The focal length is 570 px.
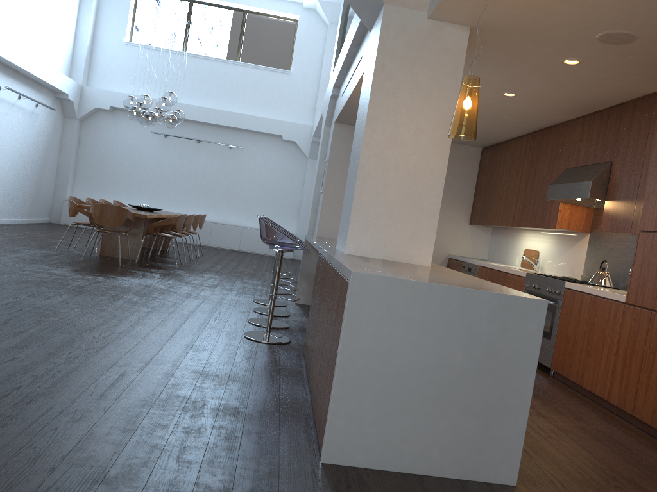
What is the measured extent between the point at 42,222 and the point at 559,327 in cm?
1201

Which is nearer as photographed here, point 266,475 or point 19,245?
point 266,475

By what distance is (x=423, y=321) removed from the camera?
2506 millimetres

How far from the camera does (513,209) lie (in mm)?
6971

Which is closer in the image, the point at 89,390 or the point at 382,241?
the point at 89,390

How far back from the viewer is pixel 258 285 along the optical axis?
26.8ft

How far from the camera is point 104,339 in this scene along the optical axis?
3.98 meters

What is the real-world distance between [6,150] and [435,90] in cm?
1009

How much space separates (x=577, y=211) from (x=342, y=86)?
3.58m

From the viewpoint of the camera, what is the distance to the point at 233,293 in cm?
706

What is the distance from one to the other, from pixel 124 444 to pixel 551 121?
5422mm

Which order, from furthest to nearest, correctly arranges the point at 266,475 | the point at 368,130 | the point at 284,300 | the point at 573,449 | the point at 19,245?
the point at 19,245 → the point at 284,300 → the point at 368,130 → the point at 573,449 → the point at 266,475

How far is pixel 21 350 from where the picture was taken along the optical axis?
3425 mm

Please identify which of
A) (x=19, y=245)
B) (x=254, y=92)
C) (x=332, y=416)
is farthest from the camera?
(x=254, y=92)

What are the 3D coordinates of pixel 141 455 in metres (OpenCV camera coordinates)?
(-0.76, 0.85, 2.31)

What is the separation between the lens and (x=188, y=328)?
472cm

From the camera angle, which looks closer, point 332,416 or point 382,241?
point 332,416

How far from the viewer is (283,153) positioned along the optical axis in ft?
47.1

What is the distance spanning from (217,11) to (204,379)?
512 inches

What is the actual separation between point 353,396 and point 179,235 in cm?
751

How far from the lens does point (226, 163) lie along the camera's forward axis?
1426 cm

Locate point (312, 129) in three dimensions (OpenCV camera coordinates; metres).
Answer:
(-0.39, -2.88, 14.06)

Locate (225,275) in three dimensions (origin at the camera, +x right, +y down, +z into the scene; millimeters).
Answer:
(-1570, 455, 8675)
